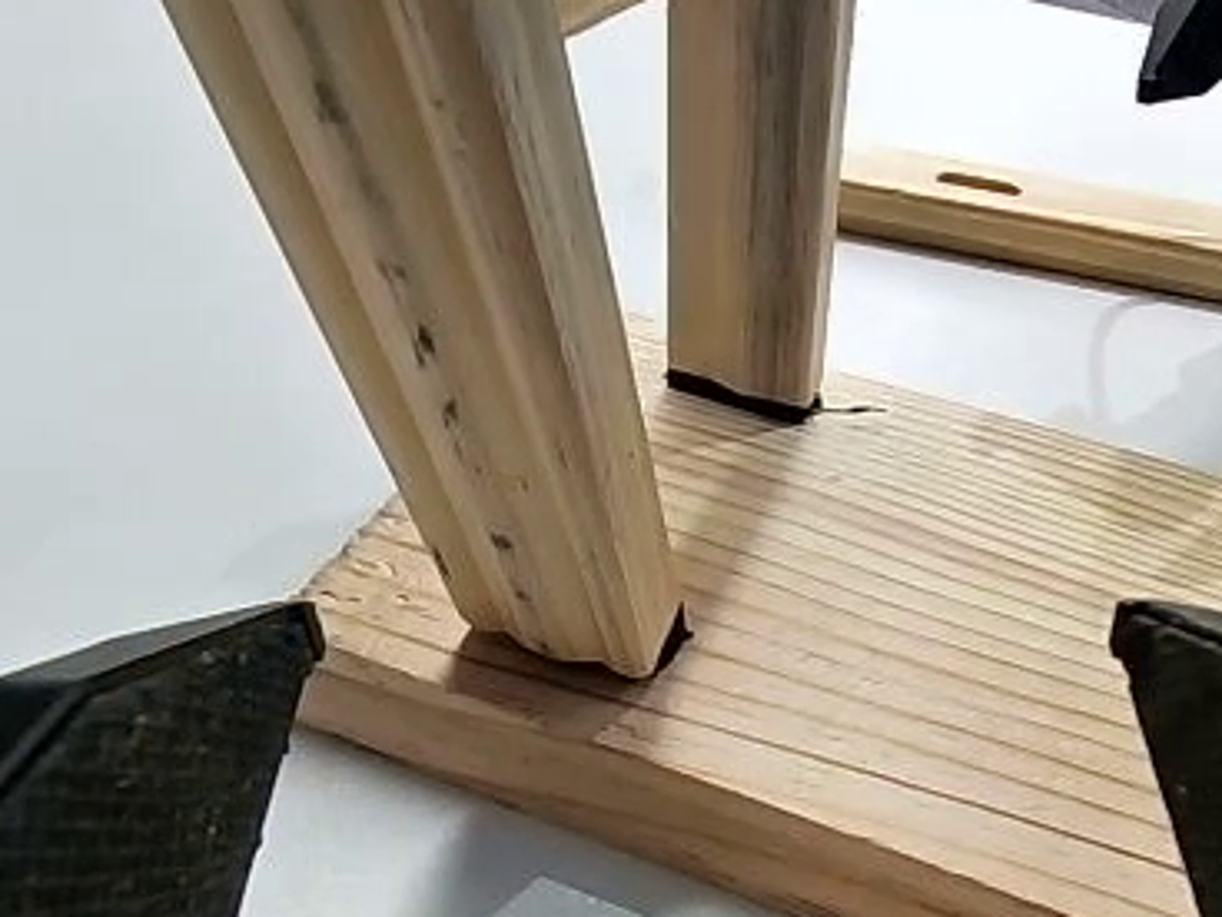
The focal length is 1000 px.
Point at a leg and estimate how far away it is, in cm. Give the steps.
Location: (762, 31)
Edges: (671, 53), (844, 55)
Size in pixels = sqrt((844 - 671)**2 + (55 - 53)**2) = 173 px
True size ~ 3.4 cm
Distance from the camera = focal length * true size / size in pixels = 1000 * 3.4 / 173 = 19.7 cm
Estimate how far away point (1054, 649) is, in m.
0.191
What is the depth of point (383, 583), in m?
0.182
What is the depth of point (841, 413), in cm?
24.1
